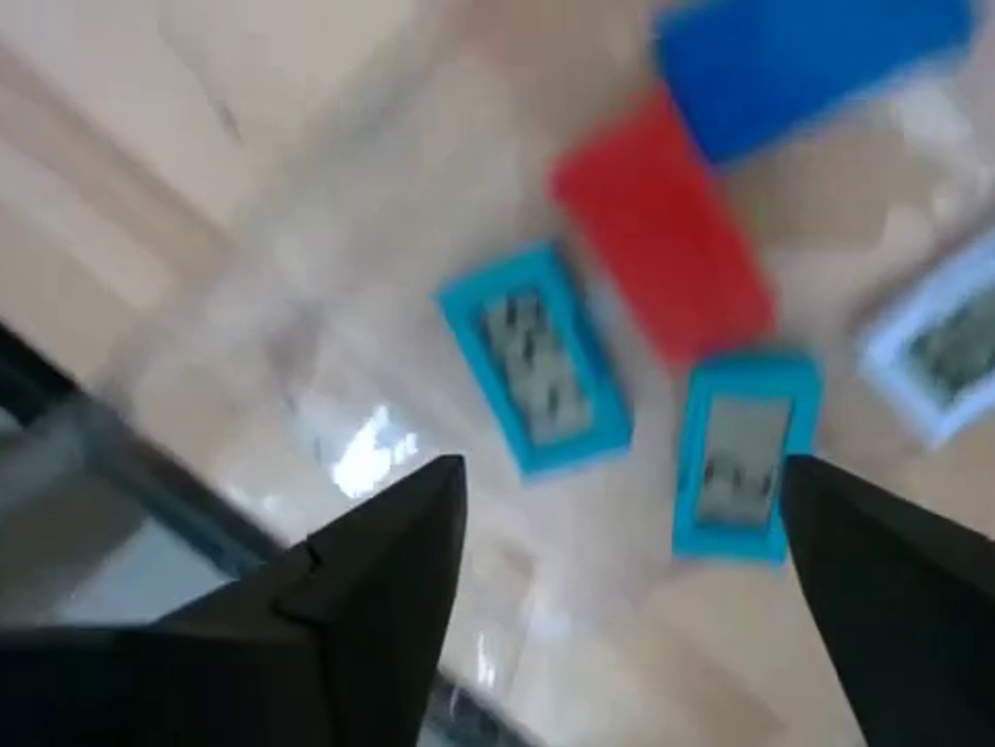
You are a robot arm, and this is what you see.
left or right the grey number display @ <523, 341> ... left
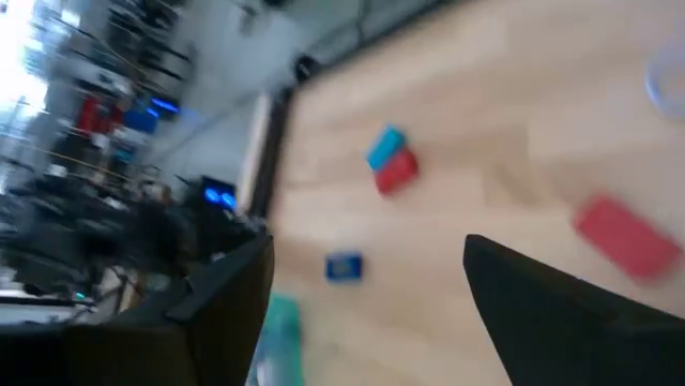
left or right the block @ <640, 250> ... right
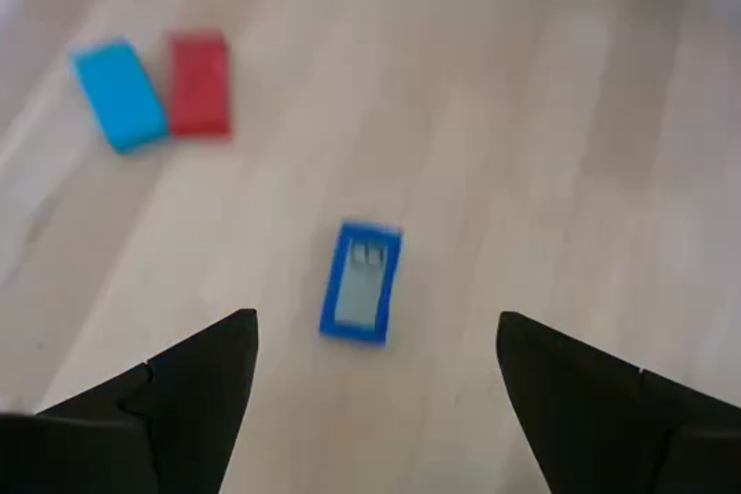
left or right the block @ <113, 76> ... left
